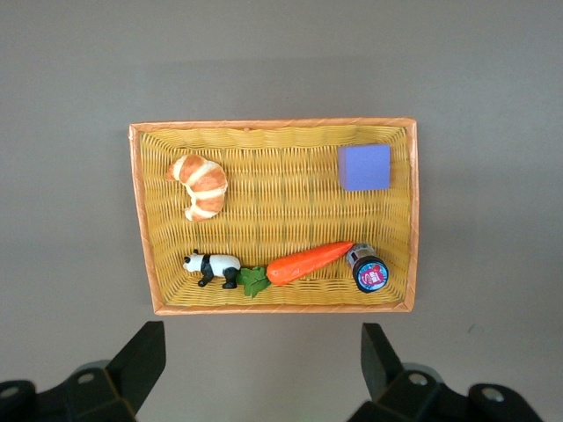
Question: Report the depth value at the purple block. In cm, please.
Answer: 46.8

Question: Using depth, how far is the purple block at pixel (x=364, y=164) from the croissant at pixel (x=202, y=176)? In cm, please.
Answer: 22.8

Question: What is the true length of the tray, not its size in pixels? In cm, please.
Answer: 39.6

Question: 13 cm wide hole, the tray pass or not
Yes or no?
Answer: No.

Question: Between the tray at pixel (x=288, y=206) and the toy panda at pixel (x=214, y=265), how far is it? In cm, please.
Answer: 14.8

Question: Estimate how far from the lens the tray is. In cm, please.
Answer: 54.3

